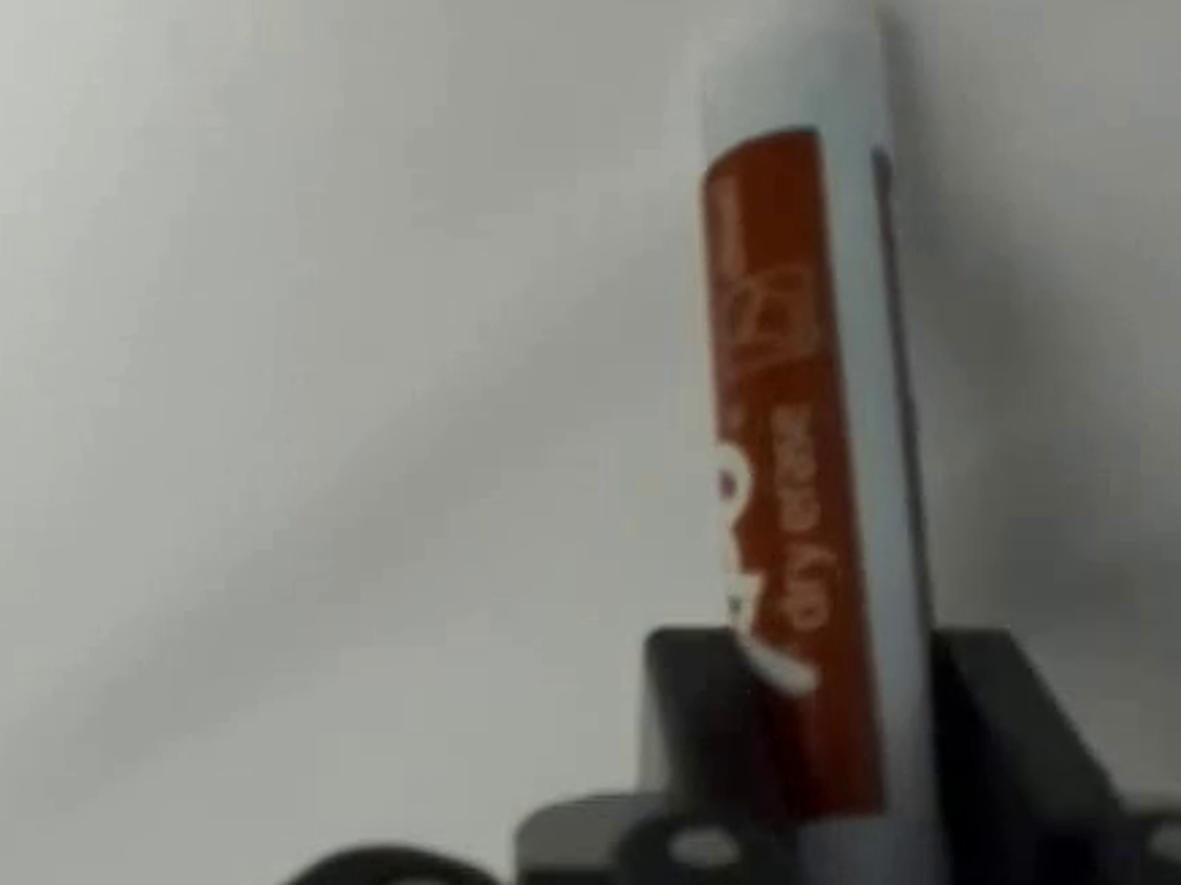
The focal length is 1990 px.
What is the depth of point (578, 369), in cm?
21.1
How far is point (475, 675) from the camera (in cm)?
22.0
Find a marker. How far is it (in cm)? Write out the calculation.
Position in the image: (813, 420)
Edge pixels: (729, 604), (926, 587)
Apparent span = sqrt((926 - 729)^2 + (604 - 587)^2) = 198 px
Real span ≈ 1.6 cm
Distance from the camera = focal length * real span / apparent span = 1990 * 1.6 / 198 = 16.1 cm
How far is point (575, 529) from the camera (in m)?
0.21
